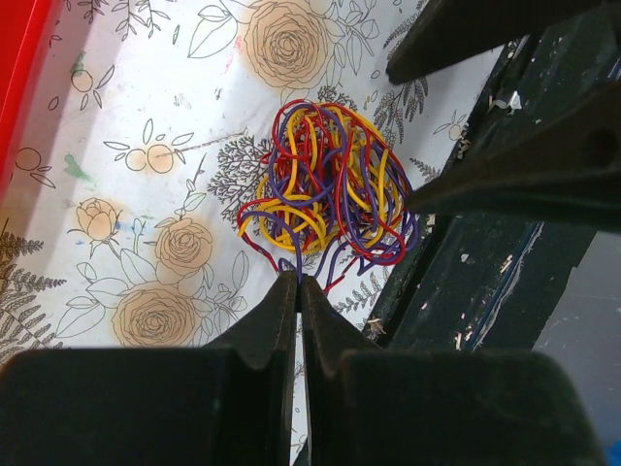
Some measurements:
1. Please compare point (212,266) and point (506,255) and say which is nearer to the camera.
Point (212,266).
2. In terms of distance to the camera, which is greater: point (346,309) or point (277,31)?
It's point (346,309).
3. What's the z-distance of point (319,201) from the camera? In millimetres, please.
Maybe 174 mm.
4. What's the depth to point (307,208)? In millimetres, please.
169 mm or so.
5. depth from camera for point (367,58)
In millimetres, please.
I'd estimate 186 mm.
